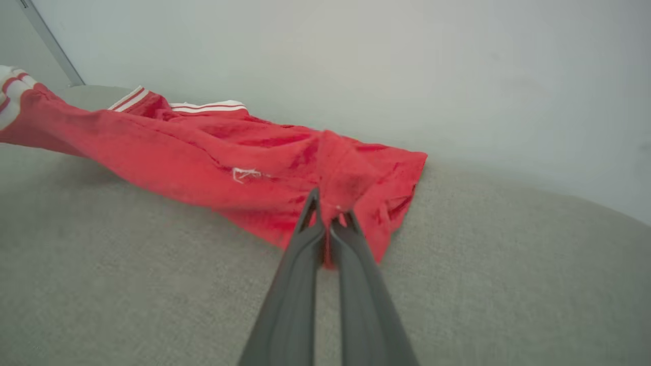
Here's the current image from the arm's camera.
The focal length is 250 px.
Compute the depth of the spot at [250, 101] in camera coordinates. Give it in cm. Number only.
57.3

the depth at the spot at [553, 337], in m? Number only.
0.176

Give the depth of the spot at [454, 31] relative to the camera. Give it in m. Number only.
0.348

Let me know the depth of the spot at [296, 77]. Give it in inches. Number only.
19.3

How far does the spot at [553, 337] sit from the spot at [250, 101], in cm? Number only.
60.2

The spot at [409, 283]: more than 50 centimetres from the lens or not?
nope

